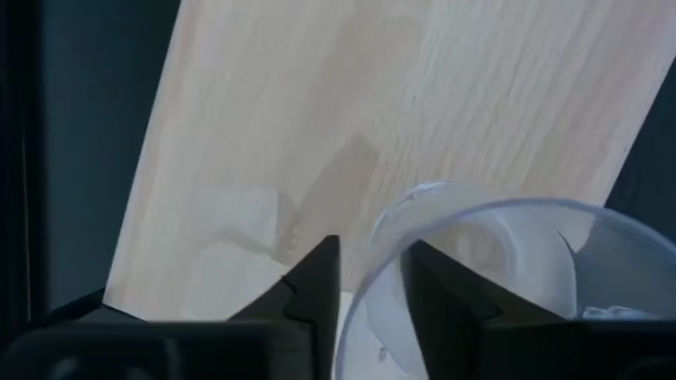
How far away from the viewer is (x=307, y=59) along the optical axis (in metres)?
0.16

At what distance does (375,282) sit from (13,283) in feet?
0.69

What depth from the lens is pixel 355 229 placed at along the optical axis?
15.9 centimetres

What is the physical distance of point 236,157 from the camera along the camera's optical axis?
164 mm

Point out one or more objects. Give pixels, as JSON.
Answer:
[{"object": "small clear glass cup", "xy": [496, 253]}]

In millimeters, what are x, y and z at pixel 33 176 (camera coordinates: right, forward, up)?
(-175, 192, 9)

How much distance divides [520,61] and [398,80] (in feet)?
0.17

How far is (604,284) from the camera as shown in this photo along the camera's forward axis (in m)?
0.14

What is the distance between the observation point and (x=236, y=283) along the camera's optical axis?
17.0cm

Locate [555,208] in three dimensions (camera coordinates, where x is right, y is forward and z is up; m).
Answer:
(0.092, 0.146, -0.007)

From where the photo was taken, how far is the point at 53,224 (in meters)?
0.19

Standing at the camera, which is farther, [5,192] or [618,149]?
[5,192]

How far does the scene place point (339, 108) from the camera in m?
0.16

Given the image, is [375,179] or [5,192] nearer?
[375,179]

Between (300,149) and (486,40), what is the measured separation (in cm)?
9.4

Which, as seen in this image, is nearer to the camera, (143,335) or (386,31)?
(143,335)

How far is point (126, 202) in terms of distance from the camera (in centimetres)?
18.3

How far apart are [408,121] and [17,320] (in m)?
0.25
